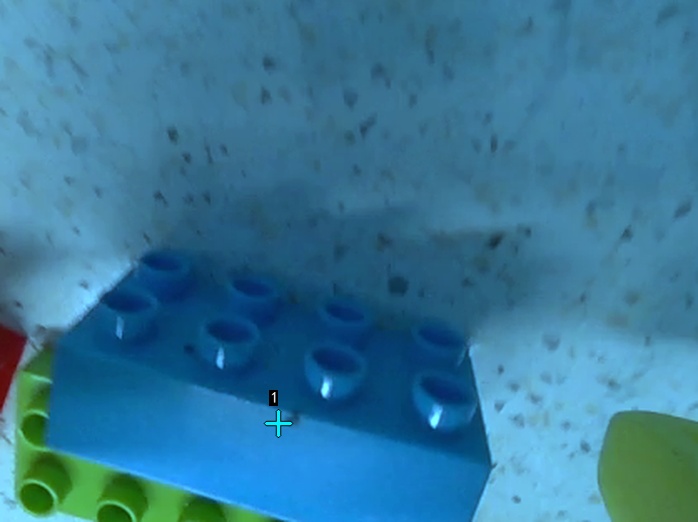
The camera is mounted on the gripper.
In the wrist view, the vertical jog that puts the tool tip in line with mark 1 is 0.5 cm up.
